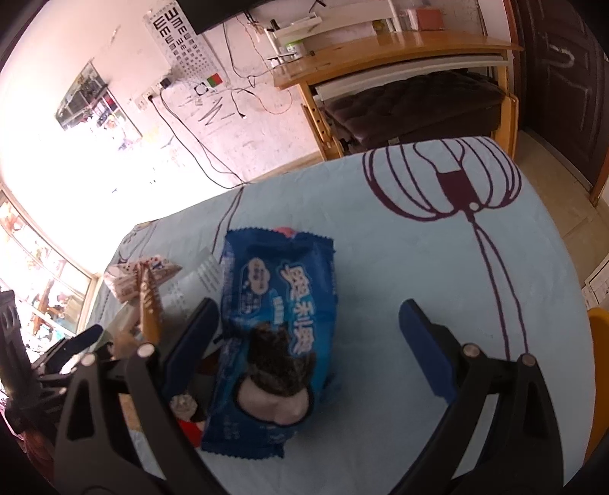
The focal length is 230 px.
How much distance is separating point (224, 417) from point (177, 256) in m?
0.189

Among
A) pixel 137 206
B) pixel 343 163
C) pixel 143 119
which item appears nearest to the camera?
pixel 343 163

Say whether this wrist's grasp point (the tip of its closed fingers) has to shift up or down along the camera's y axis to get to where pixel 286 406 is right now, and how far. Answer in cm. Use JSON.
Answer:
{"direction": "down", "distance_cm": 3.3}

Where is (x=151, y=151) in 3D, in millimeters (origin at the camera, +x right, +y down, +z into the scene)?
(-1097, -619, 1284)

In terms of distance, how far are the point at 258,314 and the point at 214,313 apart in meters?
0.024

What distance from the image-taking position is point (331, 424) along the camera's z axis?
9.2cm

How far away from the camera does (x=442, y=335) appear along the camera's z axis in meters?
0.075

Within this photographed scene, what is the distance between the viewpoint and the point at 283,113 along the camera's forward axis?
4.140ft

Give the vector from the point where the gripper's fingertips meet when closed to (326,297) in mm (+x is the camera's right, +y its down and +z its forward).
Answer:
(7, -11, -26)

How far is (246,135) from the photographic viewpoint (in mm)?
1343

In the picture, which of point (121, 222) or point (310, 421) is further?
point (121, 222)

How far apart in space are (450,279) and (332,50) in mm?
1142

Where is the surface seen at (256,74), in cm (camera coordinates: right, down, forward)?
(-29.1, -93.1, 105.7)

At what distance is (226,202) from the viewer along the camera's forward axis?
0.801ft

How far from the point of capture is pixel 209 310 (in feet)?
0.330

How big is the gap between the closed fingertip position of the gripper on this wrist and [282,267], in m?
0.032

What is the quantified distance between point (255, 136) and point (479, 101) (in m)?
1.279

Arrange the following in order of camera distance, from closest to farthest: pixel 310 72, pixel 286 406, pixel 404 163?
pixel 286 406 → pixel 404 163 → pixel 310 72

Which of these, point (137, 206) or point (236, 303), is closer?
point (236, 303)

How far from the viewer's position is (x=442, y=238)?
0.131 m

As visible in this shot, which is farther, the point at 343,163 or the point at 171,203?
the point at 171,203

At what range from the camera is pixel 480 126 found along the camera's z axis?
2.560ft

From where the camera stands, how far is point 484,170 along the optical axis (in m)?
0.145

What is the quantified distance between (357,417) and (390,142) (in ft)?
2.864

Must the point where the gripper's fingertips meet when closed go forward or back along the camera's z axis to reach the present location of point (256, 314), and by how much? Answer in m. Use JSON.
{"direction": "back", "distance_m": 0.028}

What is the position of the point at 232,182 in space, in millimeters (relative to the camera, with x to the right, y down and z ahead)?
(-539, -407, 1581)

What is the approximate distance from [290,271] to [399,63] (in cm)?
83.0
